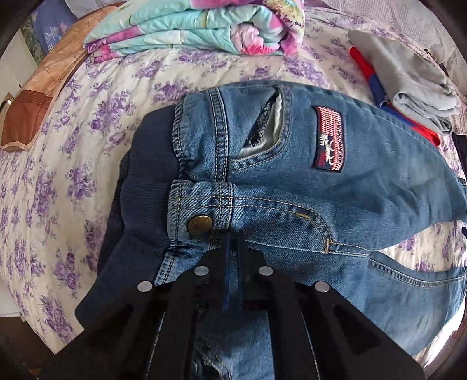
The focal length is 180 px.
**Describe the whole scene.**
Blue denim clothing lies loosely folded on a white cloth with a purple floral print. A colourful patterned cloth sits near the top edge, and folded grey, red and blue fabric lies at the upper right. Dark gripper fingers reach in from the bottom of the view.

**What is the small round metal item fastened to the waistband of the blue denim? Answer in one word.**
Button

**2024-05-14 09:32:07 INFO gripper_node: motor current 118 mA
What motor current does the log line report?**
118 mA

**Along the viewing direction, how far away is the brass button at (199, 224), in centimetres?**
10.7 centimetres

